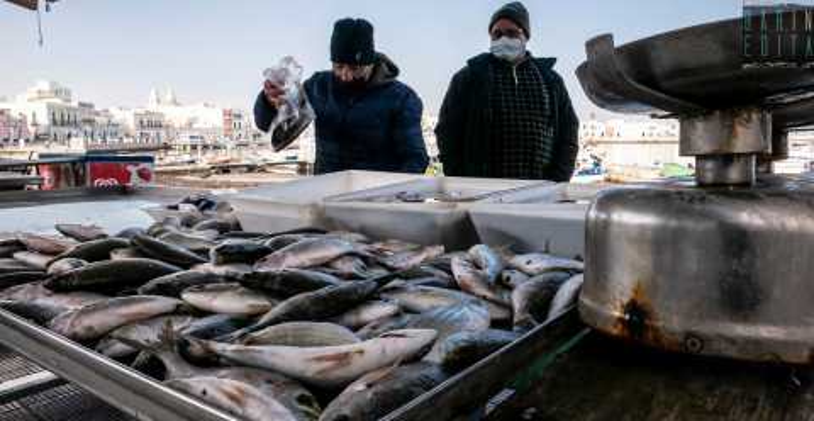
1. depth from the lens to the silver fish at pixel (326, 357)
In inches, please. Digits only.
44.8
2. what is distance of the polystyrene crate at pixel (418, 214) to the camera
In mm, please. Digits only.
1646
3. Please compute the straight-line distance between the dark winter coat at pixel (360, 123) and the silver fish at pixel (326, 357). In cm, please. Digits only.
161.3
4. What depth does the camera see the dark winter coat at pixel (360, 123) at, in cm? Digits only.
267.3
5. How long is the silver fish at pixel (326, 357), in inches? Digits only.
13.6
